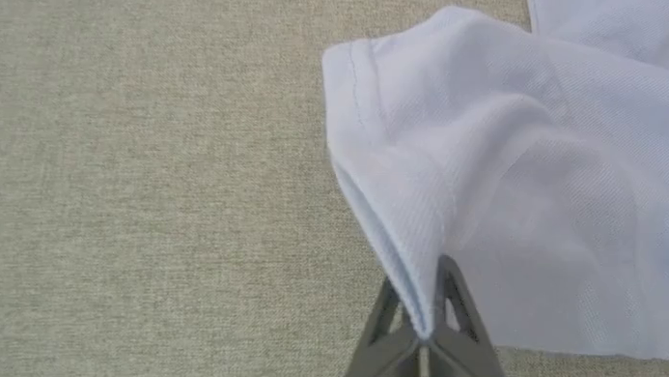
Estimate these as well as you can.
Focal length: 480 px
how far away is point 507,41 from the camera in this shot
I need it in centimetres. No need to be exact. 17 cm.
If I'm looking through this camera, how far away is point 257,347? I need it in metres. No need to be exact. 0.17 m.
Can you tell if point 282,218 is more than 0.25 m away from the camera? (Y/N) N.
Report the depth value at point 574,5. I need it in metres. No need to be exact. 0.21 m.
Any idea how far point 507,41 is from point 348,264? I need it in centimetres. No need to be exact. 10 cm.
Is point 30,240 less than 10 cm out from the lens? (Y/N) N.
